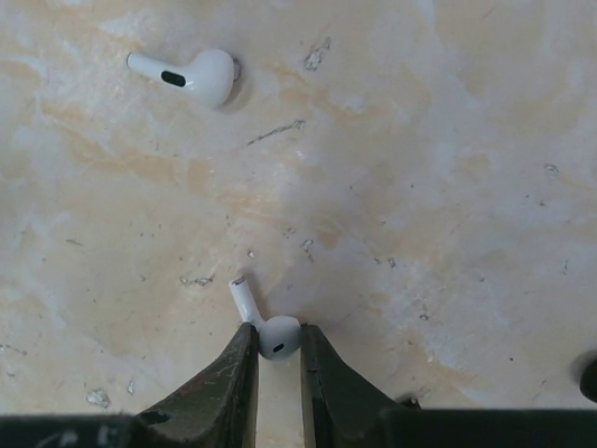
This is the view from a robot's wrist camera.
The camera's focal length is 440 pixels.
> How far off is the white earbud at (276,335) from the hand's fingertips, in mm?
3 mm in a straight line.
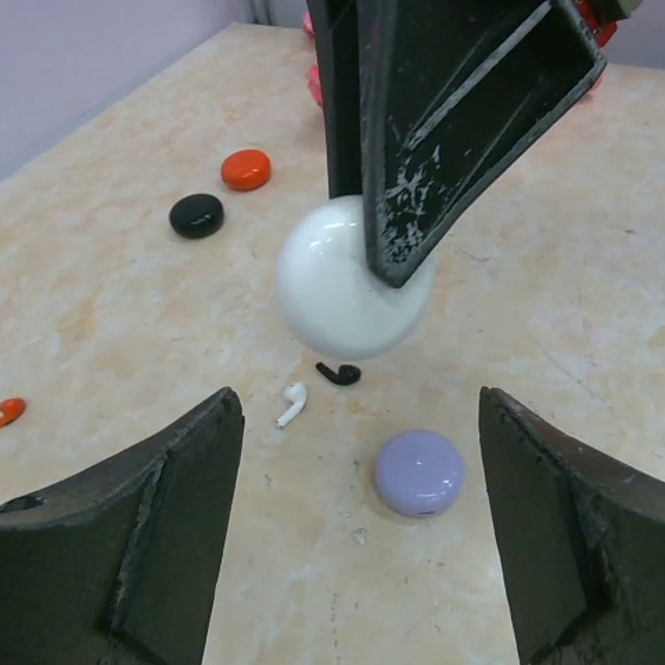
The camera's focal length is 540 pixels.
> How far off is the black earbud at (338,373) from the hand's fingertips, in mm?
213 mm in a straight line.
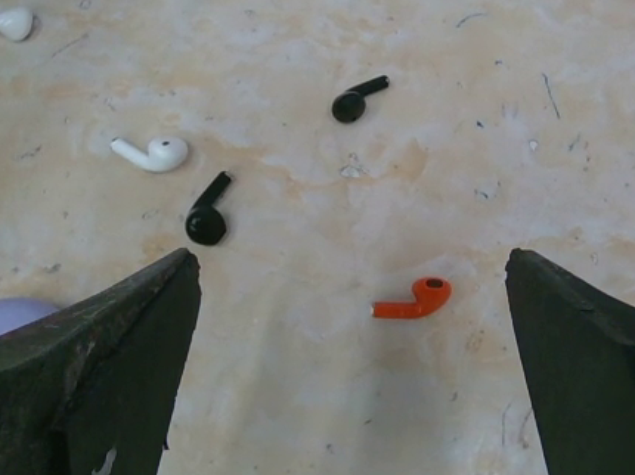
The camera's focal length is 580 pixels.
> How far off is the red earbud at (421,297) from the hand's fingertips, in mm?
85 mm in a straight line.
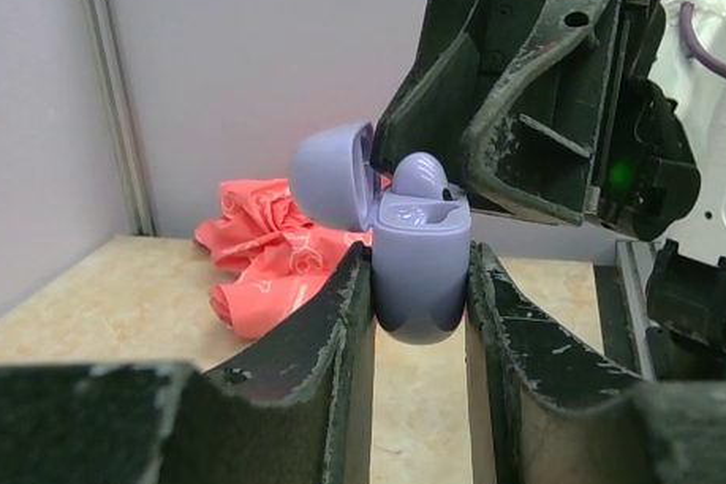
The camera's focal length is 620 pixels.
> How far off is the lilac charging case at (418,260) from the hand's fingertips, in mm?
31 mm in a straight line.
